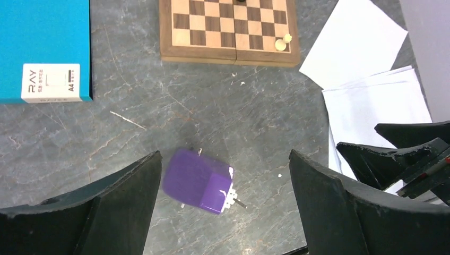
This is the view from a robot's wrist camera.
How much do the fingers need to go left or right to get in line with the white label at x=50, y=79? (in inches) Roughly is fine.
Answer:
11 inches to the left
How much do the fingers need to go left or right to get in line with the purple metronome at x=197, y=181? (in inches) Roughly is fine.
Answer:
2 inches to the left
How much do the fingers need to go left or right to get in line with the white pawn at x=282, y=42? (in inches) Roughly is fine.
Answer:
4 inches to the right
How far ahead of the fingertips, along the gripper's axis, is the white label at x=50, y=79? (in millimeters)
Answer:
216 millimeters
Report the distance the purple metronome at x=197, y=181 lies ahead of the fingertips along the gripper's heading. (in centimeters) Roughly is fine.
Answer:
9 centimeters
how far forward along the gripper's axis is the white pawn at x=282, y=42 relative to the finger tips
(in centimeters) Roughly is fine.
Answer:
35 centimeters
